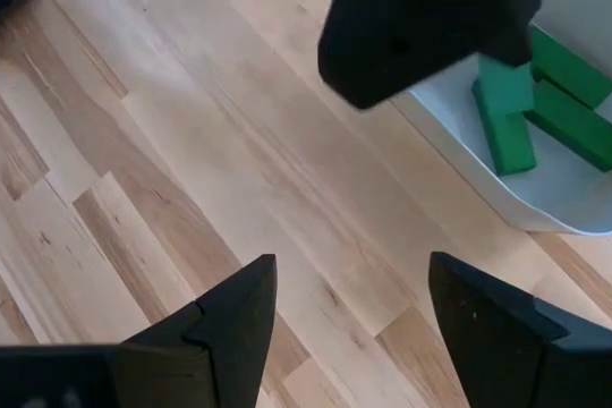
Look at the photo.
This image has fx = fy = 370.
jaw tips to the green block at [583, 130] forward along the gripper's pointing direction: 160 mm
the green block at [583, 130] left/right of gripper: Right
